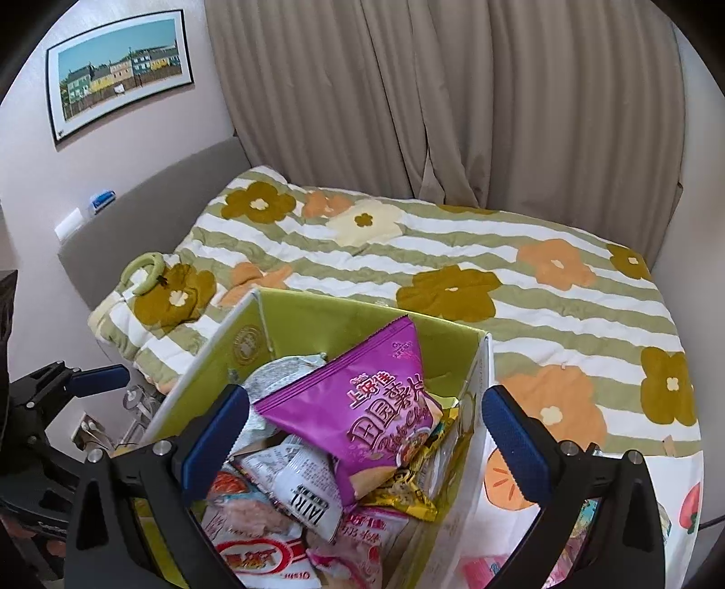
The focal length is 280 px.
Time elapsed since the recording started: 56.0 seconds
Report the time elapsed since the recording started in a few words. 56.0 seconds
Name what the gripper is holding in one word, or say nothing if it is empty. nothing
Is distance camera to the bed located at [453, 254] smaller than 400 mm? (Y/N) N
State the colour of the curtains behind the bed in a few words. greyish beige
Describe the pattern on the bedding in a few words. green and white stripes with large flowers
